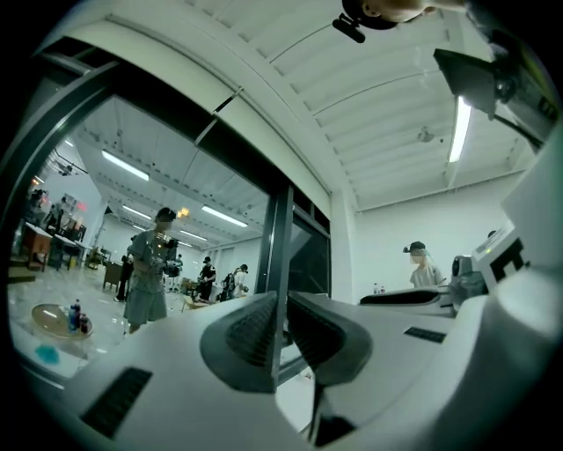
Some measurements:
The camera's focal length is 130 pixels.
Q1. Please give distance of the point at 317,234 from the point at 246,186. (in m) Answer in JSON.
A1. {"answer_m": 1.68}

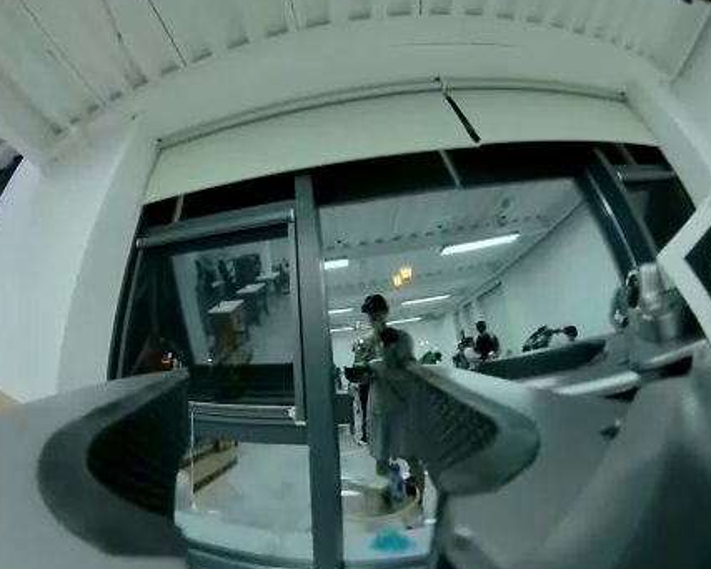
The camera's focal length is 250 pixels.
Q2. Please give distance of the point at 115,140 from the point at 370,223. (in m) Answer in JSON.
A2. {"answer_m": 2.73}

